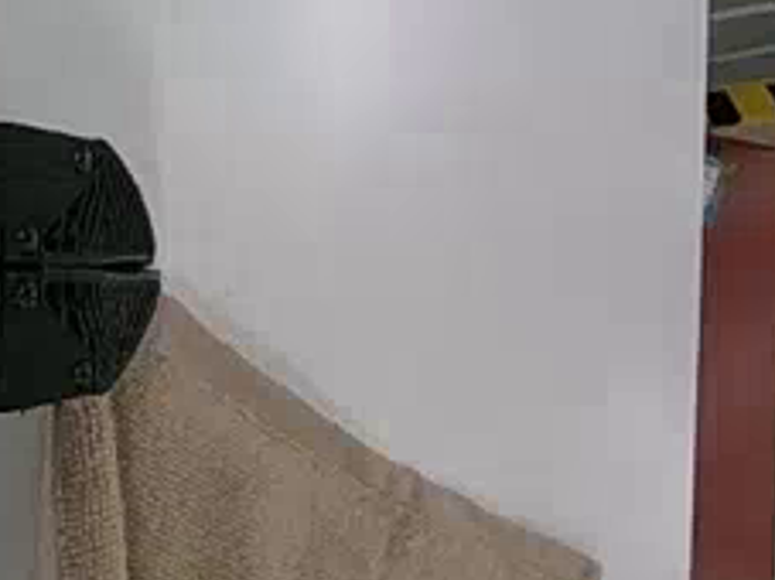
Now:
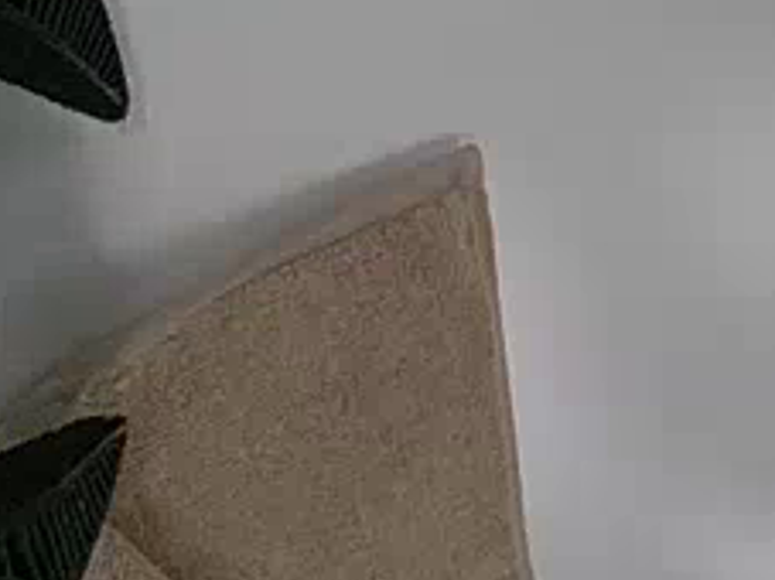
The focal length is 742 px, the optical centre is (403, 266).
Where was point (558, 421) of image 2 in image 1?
out of view
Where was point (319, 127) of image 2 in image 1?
out of view
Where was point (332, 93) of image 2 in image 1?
out of view
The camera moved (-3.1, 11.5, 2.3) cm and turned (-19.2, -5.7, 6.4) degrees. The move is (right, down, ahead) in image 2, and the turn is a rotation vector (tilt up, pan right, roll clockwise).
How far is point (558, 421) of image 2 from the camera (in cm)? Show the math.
In image 1: out of view, so can't triangulate
Depth by eye ≈ 34.5 cm
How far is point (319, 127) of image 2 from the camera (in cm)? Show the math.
In image 1: out of view, so can't triangulate
Depth by eye ≈ 23.4 cm
